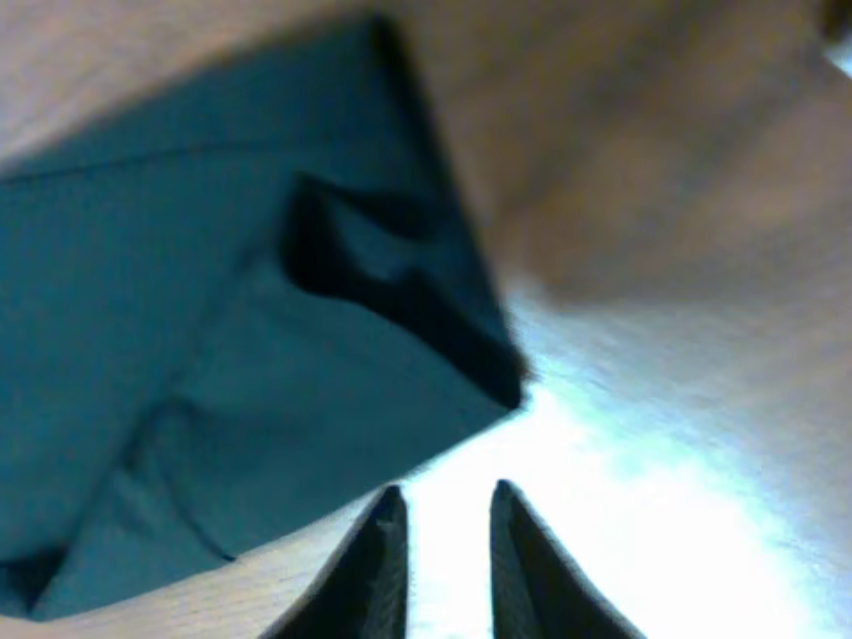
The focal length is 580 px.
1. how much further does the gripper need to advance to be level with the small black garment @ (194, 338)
The small black garment @ (194, 338) is 0.060 m ahead.
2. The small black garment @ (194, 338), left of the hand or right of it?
From what I can see, left.
